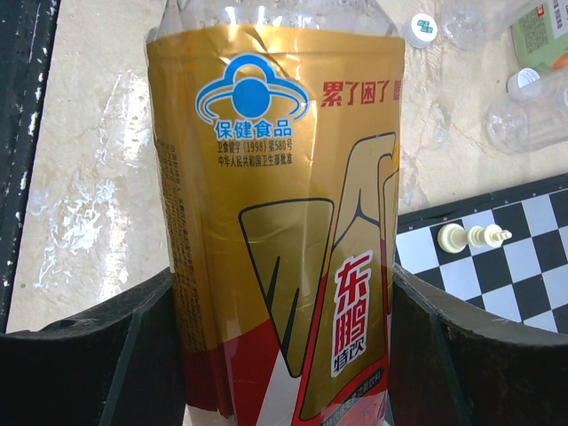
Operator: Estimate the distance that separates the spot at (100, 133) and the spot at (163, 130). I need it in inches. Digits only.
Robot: 9.2
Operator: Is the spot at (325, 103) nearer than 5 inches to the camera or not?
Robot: yep
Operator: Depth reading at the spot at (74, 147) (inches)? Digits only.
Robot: 10.3
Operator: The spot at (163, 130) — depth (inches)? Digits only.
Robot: 2.8
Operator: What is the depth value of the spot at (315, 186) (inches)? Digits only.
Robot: 2.8
